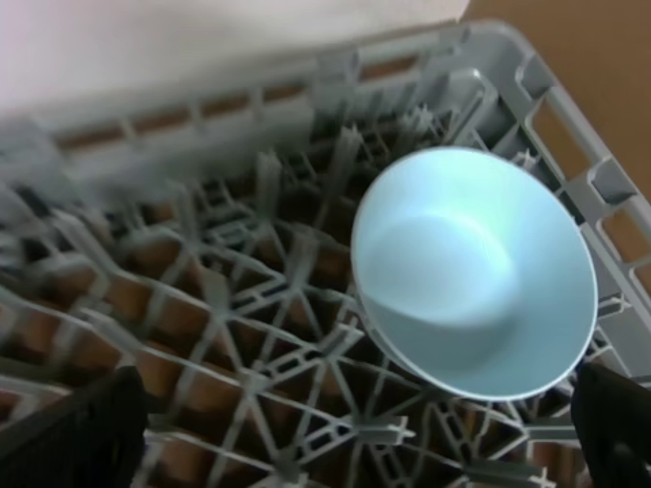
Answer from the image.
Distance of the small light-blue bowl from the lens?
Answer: 9.3 inches
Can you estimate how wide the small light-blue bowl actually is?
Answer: 4.8 inches
